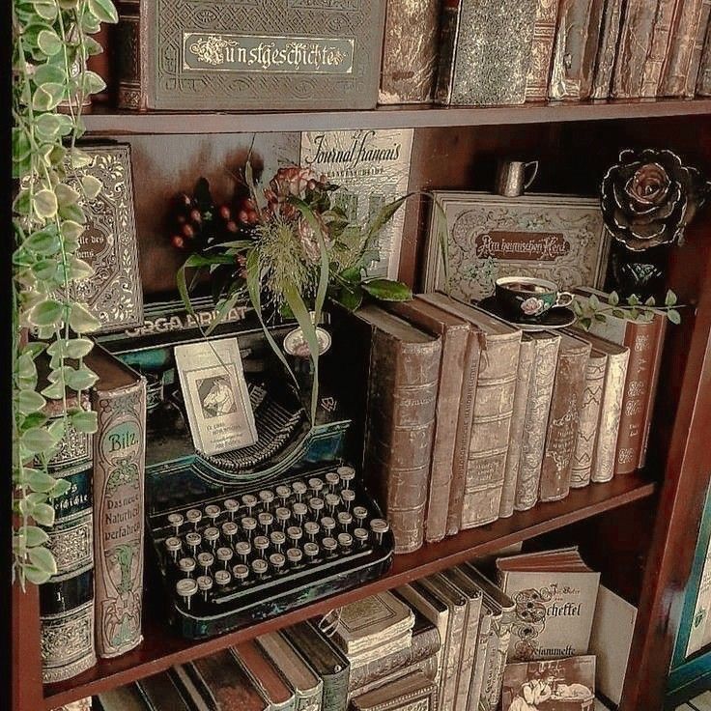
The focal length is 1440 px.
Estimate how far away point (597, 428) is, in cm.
165.3
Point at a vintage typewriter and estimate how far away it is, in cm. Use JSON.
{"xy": [249, 491], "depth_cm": 142.0}
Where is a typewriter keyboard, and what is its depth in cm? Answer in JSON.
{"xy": [269, 549], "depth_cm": 139.6}
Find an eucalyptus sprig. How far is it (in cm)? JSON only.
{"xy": [624, 308], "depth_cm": 164.6}
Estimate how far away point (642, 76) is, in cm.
149.1
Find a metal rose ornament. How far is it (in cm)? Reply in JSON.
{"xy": [651, 198], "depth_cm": 159.1}
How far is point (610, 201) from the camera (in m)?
1.640
